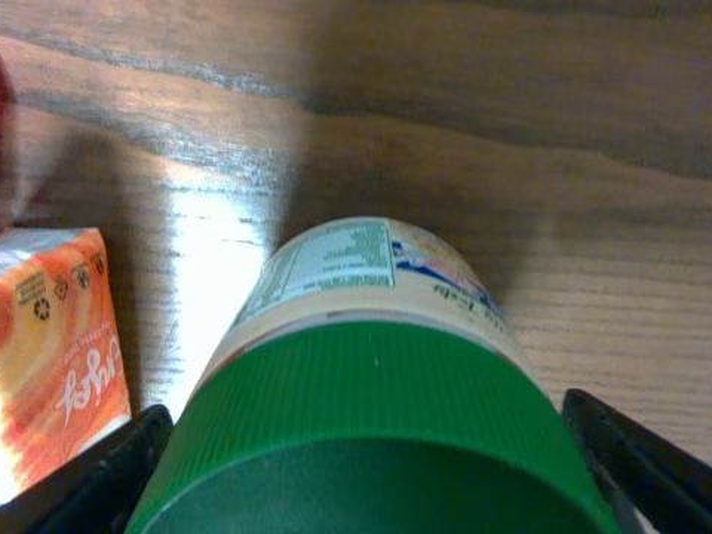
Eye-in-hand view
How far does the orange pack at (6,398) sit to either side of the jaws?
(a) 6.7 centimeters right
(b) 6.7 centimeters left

b

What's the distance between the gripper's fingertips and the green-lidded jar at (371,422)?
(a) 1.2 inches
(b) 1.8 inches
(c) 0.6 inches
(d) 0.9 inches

b

